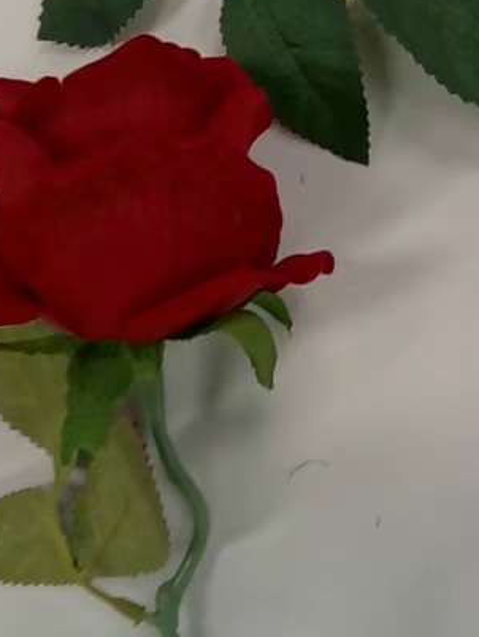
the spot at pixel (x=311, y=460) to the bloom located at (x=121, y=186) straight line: 96 millimetres.
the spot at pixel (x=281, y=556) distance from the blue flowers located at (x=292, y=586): Not in view.
